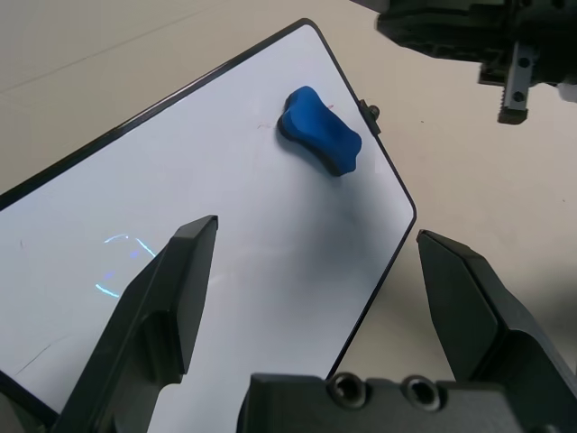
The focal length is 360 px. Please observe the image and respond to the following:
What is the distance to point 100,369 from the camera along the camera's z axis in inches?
2.53

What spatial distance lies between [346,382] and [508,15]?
23.6 centimetres

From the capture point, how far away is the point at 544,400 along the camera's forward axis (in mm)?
71

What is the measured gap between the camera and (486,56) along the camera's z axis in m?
0.223

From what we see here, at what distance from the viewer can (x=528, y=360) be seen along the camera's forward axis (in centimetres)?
7.6

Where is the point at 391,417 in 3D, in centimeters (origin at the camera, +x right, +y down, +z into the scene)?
(1.6, 3.1, 5.5)

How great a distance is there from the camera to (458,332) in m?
0.095

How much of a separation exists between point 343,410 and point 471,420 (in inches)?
0.80

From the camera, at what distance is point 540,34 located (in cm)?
19.8

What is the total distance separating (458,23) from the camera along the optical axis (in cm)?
21.8

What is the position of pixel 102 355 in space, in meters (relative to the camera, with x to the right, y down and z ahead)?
(-0.035, 0.026, 0.067)

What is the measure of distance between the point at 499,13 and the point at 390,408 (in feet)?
0.783

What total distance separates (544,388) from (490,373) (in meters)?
0.014

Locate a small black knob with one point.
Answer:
[368,112]

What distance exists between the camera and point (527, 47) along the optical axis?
20.2 cm
